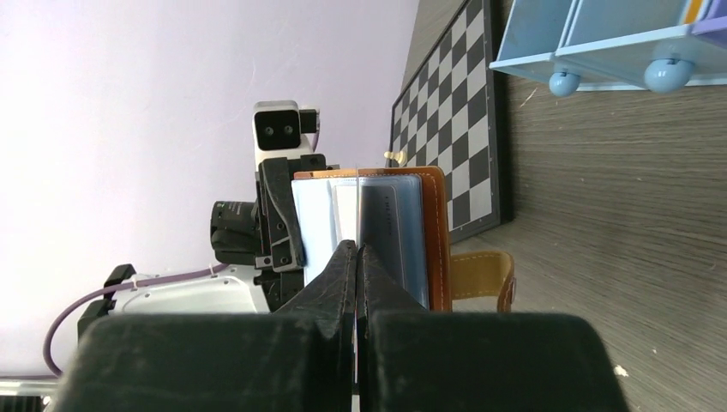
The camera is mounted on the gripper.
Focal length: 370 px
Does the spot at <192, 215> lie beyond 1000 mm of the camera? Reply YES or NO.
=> NO.
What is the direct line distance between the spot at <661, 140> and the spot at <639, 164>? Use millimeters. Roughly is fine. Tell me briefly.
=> Approximately 18 mm.
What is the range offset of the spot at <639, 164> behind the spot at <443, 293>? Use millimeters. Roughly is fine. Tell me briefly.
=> By about 75 mm.
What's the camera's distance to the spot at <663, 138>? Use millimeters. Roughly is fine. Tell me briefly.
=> Estimated at 222 mm.
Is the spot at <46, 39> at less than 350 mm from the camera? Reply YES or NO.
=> NO.
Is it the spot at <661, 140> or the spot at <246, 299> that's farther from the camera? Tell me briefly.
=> The spot at <246, 299> is the more distant one.
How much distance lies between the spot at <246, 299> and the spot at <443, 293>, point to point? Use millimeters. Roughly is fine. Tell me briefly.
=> I'd say 333 mm.
